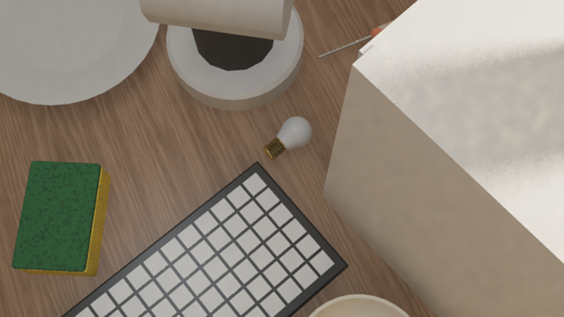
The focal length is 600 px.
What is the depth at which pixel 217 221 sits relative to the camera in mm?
547

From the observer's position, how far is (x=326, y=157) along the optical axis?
58.1cm

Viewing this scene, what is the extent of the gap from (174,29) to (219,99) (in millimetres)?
86

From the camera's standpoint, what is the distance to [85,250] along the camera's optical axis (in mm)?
515

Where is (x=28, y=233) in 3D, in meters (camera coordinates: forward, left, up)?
(0.519, 0.221, -0.065)

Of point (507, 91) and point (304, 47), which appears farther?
point (304, 47)

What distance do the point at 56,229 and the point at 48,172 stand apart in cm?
5.5

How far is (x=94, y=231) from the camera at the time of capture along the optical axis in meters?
0.531

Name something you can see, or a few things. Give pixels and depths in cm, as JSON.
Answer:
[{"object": "bulb", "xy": [289, 137], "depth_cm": 56.0}, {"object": "sponge", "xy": [62, 219], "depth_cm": 52.3}]

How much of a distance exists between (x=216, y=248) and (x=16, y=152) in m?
0.225

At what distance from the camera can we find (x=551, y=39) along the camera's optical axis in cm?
31.5

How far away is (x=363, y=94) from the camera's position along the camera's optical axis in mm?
326

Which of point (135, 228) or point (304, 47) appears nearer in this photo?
point (135, 228)

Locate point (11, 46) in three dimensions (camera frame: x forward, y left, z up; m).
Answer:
(0.615, 0.279, 0.116)

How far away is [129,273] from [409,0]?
1.307 ft

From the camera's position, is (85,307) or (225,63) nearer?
(85,307)

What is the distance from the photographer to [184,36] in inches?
23.00

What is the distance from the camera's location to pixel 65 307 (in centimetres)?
53.7
